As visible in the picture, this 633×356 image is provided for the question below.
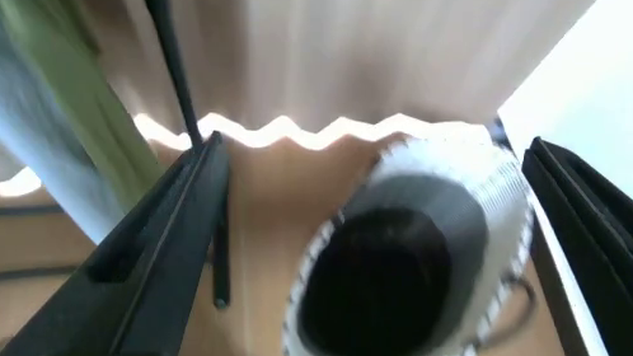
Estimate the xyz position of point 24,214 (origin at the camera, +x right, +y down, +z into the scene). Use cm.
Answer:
(-70.5, 8.7, 104.7)

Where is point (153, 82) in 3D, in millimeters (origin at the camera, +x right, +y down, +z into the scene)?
(-333, -198, 866)

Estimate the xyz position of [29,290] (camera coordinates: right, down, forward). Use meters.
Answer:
(-0.653, 0.257, 0.989)

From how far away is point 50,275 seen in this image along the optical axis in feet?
3.30

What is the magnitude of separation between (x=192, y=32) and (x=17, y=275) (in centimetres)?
71.2

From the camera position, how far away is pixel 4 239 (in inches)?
40.16

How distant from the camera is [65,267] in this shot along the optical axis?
3.359 feet

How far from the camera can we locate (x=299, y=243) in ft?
3.63

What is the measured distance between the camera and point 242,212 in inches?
43.72

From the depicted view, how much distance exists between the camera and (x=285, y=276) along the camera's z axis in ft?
3.52

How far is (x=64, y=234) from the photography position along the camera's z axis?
1.04 meters

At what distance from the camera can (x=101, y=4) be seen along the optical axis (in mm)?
674

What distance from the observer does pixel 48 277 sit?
3.294ft
